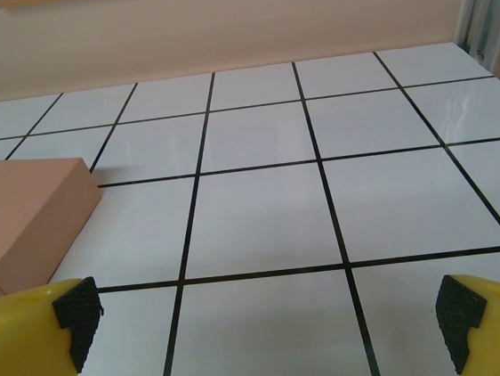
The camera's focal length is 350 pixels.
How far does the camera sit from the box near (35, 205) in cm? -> 22.3 centimeters
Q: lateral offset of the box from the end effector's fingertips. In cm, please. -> Left 14.6 centimeters
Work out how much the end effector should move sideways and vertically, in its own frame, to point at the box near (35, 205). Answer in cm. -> Left 14.6 centimeters / down 4.9 centimeters
